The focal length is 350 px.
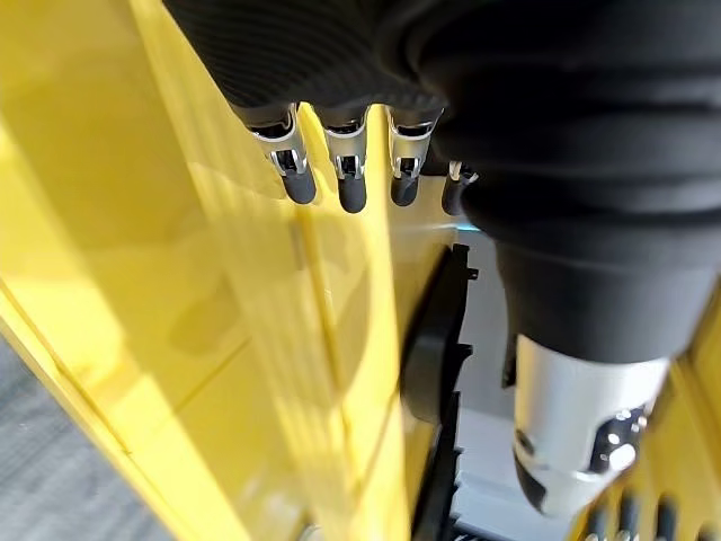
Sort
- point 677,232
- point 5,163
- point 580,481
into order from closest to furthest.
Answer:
point 677,232
point 580,481
point 5,163

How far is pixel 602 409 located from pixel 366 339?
0.643 feet

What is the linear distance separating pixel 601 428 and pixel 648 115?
0.186 ft

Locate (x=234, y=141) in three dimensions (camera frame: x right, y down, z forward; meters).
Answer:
(-0.060, -0.067, 0.159)

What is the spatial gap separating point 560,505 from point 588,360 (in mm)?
46

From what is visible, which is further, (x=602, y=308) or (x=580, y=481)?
(x=580, y=481)

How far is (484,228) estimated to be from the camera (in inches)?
2.47

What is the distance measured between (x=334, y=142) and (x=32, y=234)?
0.195m

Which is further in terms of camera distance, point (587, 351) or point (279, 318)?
point (279, 318)

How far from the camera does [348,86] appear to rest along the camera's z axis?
0.258ft

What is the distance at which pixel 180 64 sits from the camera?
157mm

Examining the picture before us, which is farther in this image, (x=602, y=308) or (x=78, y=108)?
(x=78, y=108)

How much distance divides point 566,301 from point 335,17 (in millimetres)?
62

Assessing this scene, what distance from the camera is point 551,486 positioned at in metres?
0.082

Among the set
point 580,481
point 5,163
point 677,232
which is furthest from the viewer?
point 5,163

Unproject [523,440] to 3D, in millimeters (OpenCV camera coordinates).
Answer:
(36, 34, 81)

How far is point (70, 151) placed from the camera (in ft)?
0.710

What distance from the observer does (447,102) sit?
0.058 m

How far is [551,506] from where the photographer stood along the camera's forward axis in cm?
8.6

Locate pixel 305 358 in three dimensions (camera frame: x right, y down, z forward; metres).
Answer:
(-0.039, 0.043, 0.220)

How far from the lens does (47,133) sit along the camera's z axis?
20.4 cm

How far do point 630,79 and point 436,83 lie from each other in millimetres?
27

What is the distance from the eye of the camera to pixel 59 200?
0.216 m
